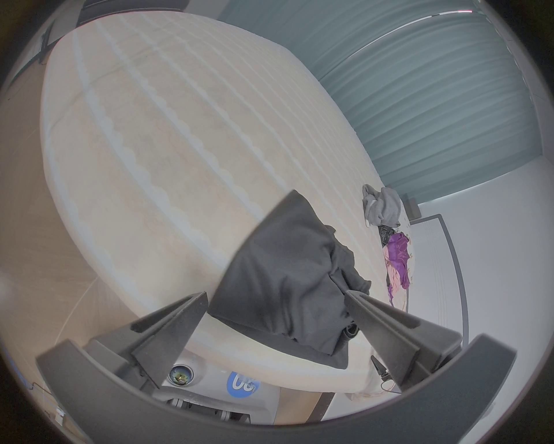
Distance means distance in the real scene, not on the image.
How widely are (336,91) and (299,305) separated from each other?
5.616 ft

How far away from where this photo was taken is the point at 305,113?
404 mm

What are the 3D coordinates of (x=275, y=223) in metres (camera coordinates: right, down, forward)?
(-0.001, 0.001, 0.184)

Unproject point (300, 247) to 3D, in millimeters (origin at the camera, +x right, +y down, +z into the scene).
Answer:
(33, 34, 200)

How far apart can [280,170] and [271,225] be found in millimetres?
113

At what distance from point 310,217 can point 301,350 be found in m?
0.191

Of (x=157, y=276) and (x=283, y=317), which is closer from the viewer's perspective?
(x=157, y=276)

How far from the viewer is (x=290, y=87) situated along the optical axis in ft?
1.355

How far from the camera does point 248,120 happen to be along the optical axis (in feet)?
0.749

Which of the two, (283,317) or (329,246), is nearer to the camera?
(283,317)

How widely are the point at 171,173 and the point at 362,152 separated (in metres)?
1.131

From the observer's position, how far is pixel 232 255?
0.156 metres

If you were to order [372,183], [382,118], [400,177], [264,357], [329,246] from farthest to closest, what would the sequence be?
[400,177]
[382,118]
[372,183]
[329,246]
[264,357]

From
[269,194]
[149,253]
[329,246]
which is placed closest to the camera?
[149,253]

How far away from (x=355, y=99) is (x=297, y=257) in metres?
1.641

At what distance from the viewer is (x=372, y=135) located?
47.21 inches

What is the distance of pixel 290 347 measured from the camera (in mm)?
158

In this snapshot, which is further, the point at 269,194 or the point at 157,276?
the point at 269,194

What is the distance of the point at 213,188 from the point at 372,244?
0.532 metres

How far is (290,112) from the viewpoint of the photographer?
13.31 inches

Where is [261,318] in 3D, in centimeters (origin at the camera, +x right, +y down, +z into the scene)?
(-1.6, 10.3, 14.4)

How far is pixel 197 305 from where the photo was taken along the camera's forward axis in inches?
3.17

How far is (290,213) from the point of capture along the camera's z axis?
0.198m
